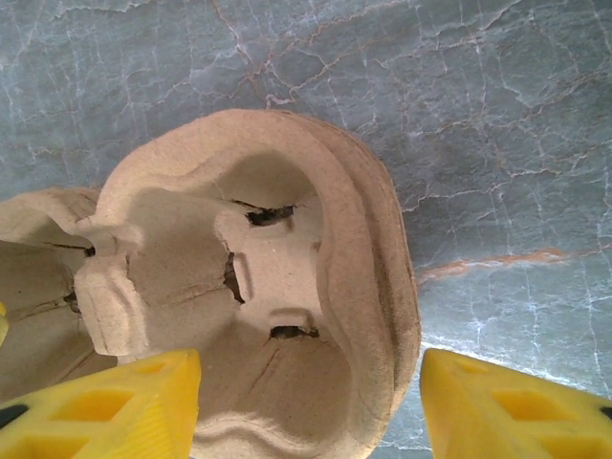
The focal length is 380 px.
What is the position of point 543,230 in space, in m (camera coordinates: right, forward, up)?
(0.087, 0.138, -0.002)

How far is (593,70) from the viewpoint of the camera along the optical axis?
0.411ft

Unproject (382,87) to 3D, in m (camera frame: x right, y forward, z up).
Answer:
(0.029, 0.152, 0.057)

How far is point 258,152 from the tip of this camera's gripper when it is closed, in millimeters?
57

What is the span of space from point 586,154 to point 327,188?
0.102 meters

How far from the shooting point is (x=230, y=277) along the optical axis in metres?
0.162

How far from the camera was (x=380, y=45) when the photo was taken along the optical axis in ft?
0.490

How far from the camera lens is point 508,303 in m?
0.147

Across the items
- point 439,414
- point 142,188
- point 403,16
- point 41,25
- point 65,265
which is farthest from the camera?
point 41,25

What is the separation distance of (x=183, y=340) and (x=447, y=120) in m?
0.132

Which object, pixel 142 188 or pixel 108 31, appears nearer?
pixel 142 188

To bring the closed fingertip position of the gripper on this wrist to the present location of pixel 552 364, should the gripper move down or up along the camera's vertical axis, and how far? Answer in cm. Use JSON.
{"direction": "down", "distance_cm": 1.9}

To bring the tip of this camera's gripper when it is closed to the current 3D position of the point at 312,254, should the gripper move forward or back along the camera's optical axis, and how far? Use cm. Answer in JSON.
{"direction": "forward", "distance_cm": 4.7}

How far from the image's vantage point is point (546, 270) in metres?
0.140

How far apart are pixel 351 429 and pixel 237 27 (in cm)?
16.9

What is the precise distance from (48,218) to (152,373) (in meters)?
0.111

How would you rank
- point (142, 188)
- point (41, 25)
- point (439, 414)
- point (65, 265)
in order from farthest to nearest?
point (41, 25), point (65, 265), point (142, 188), point (439, 414)

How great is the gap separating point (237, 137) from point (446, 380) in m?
0.077

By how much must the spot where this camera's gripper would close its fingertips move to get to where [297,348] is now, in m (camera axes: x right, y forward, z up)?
(-0.005, 0.048, -0.011)

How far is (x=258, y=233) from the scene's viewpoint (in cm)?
15.0

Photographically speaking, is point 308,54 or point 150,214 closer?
point 150,214

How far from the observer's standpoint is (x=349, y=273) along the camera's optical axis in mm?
88

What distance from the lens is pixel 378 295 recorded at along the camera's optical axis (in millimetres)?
90

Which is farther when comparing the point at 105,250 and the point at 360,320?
the point at 105,250

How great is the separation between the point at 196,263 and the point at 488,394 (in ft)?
0.384

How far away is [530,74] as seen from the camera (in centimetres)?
13.2

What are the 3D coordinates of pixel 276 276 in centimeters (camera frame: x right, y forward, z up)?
(-1.3, 15.2, -2.1)
